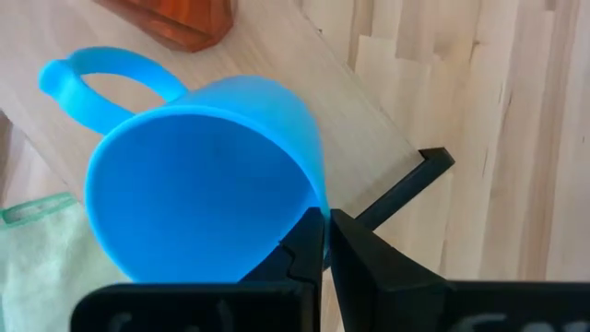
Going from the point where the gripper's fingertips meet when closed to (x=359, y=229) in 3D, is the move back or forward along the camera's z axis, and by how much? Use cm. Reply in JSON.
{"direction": "back", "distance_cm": 2.4}

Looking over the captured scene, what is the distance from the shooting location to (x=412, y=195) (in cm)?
16.7

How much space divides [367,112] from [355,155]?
3.0cm

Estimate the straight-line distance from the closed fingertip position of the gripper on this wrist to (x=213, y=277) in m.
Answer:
0.056

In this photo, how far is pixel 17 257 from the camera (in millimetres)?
344

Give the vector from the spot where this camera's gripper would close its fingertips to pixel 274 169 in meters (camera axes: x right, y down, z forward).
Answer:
(-0.023, -0.019, 0.058)

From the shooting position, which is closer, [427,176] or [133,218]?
[133,218]

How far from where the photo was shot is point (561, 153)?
0.347 metres

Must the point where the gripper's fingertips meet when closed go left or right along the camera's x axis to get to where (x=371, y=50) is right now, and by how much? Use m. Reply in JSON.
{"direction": "right", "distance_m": 0.076}

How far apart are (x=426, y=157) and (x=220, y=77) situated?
0.145m

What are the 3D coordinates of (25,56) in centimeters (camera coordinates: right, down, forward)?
(-18.3, -7.6, 19.9)

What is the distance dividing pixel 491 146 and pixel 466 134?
1.29 inches

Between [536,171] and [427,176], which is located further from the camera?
[536,171]

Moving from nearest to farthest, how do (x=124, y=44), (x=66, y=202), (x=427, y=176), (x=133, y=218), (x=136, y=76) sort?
1. (x=133, y=218)
2. (x=136, y=76)
3. (x=427, y=176)
4. (x=124, y=44)
5. (x=66, y=202)

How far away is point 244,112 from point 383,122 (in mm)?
131

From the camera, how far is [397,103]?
34.7 cm

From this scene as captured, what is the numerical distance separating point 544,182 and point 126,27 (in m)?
0.447

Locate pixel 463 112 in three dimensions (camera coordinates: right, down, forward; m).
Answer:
(0.194, -0.067, 0.347)

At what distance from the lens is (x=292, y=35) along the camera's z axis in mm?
202

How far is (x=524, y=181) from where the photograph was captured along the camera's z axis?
34.8 centimetres

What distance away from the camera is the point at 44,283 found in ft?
1.131

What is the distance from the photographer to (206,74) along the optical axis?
201 millimetres

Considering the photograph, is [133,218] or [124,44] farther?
[124,44]

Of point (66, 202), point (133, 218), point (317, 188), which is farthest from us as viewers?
point (66, 202)

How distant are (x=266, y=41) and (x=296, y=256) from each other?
172mm

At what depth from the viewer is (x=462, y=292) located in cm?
3.4

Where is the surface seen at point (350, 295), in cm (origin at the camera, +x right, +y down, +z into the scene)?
(1.3, 3.1, 7.4)
